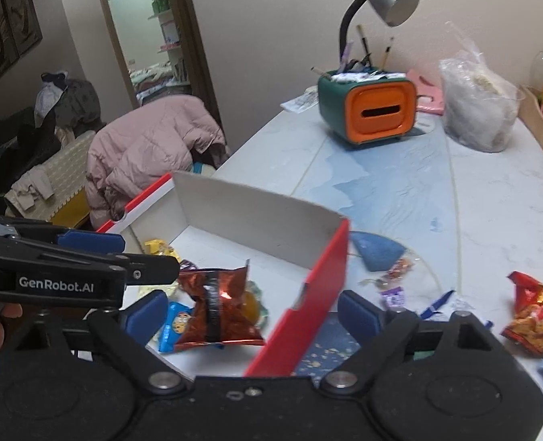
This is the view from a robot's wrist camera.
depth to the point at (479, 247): 36.6 cm.
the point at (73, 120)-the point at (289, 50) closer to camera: The point at (289, 50).
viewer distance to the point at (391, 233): 41.8 cm.
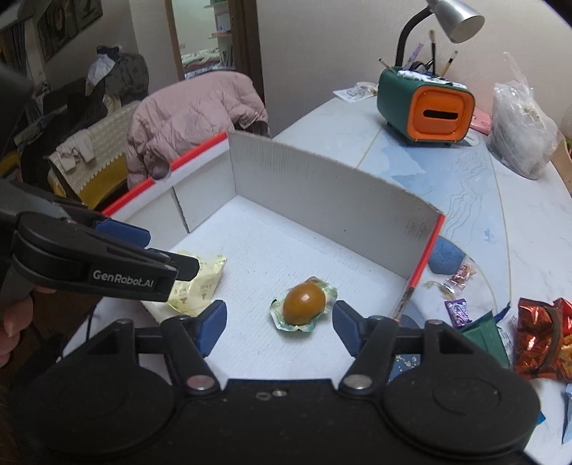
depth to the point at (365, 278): 28.7 cm.
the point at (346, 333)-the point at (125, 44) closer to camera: The point at (346, 333).
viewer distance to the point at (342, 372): 22.2 cm.
